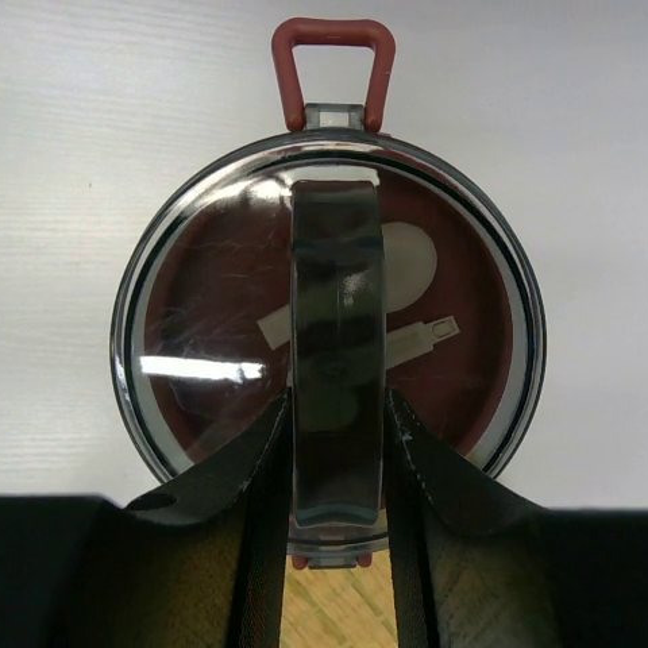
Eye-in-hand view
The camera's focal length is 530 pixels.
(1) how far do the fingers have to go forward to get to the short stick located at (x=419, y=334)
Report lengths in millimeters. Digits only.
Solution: 47
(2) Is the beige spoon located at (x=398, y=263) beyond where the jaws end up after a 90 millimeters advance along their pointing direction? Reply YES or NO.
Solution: NO
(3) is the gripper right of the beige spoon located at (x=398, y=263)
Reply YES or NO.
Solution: NO
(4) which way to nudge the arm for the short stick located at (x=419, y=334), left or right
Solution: right
